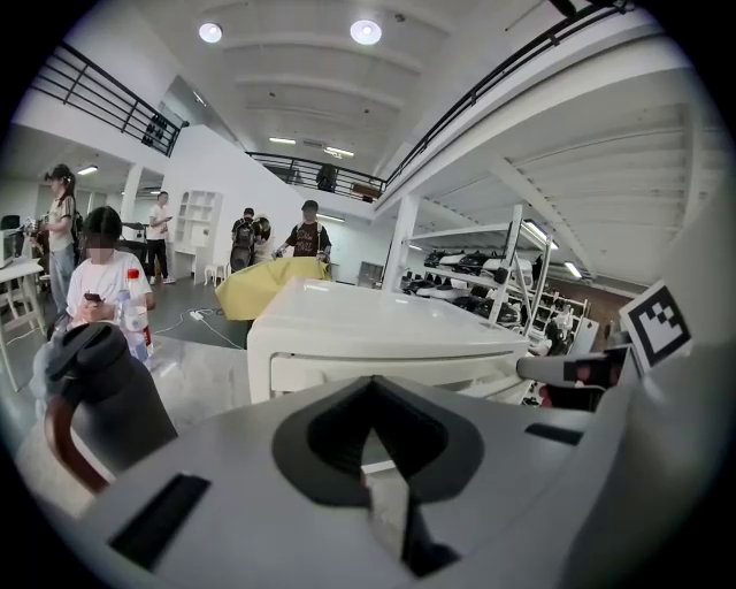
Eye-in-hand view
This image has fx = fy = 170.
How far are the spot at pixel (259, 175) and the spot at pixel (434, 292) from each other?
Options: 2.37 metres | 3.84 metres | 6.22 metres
3.84 metres
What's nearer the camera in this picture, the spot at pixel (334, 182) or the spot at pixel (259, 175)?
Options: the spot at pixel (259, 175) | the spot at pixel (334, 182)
the spot at pixel (259, 175)
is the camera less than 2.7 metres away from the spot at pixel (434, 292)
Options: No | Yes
Yes
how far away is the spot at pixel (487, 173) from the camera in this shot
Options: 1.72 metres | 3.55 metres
1.72 metres
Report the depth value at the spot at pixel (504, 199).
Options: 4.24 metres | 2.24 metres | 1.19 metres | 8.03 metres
2.24 metres
